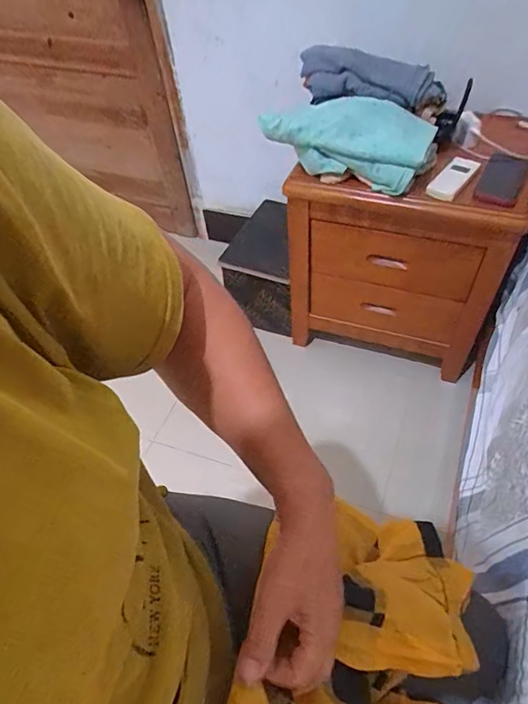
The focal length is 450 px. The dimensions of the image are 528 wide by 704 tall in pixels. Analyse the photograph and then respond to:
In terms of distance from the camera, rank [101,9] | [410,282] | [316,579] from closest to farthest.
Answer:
[316,579], [410,282], [101,9]

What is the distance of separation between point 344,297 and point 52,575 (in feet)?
3.44

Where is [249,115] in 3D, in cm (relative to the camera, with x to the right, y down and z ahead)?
(-3.9, -69.7, 142.3)

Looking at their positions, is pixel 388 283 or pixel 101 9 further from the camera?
pixel 101 9

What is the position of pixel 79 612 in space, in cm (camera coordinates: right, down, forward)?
(-7.3, 10.4, 16.9)

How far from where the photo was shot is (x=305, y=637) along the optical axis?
0.29 meters

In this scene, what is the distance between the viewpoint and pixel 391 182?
0.89 metres

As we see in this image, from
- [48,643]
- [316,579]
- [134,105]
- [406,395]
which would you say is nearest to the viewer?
[48,643]

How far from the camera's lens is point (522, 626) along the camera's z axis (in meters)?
0.44

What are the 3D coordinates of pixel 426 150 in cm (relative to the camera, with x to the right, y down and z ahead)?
(29.9, -36.1, 85.0)

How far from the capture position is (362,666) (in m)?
0.36

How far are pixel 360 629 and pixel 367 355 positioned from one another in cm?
97.0

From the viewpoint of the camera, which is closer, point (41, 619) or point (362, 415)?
point (41, 619)

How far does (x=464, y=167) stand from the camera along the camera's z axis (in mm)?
902

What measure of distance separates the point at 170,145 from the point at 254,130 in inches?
13.67

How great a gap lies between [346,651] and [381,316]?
0.89m

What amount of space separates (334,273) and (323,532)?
2.888 feet

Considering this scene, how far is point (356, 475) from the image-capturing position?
3.271ft

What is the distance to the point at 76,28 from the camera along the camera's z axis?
1.42m

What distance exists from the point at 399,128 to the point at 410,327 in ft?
1.48

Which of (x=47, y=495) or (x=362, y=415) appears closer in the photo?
(x=47, y=495)

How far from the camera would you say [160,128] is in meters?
1.55

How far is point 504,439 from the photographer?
25.91 inches
